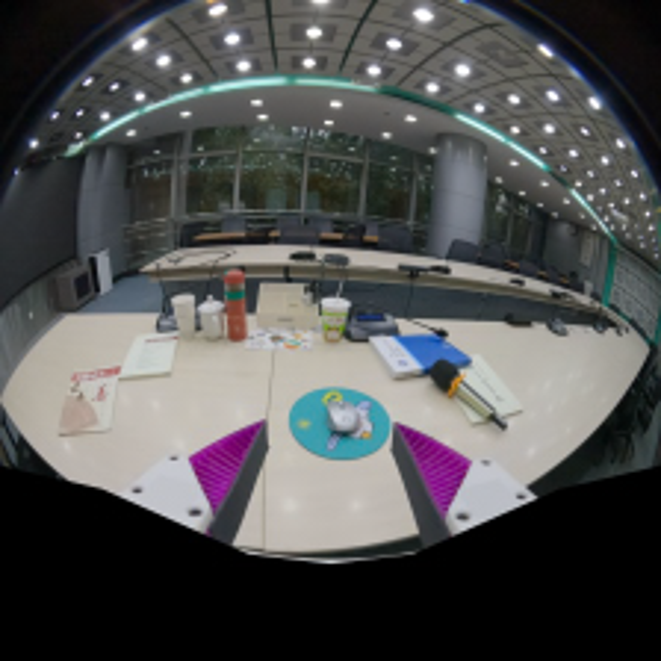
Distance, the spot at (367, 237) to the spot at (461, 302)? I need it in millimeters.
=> ~1882 millimeters
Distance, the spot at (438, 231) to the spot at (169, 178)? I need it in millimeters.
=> ~5251 millimeters
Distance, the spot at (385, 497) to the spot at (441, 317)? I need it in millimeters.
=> ~3137 millimeters
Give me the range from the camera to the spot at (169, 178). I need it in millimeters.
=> ~3698 millimeters
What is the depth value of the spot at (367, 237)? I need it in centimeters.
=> ~399.0 centimeters
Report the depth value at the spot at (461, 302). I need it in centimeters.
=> ~384.5 centimeters
